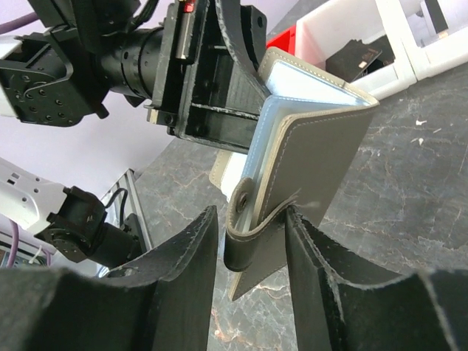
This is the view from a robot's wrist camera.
[request] Gripper pointing at the small taupe bifold card holder seen at column 331, row 111 with under 3 centimeters of offset from its axis?
[reply] no
[request] What's the along-axis gap between the gripper tips and the small taupe bifold card holder seen at column 331, row 111 in cm?
[reply] about 2.4 centimeters
